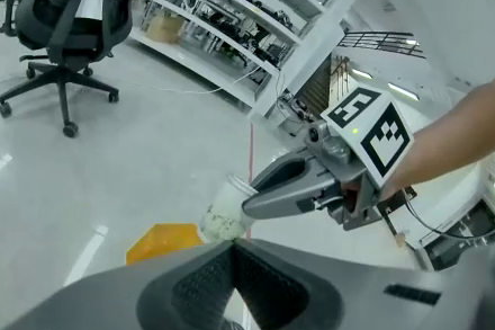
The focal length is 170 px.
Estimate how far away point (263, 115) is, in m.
2.318
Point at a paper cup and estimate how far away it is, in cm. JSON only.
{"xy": [225, 220], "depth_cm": 20.7}
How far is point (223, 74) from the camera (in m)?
2.084
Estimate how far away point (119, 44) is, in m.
1.584
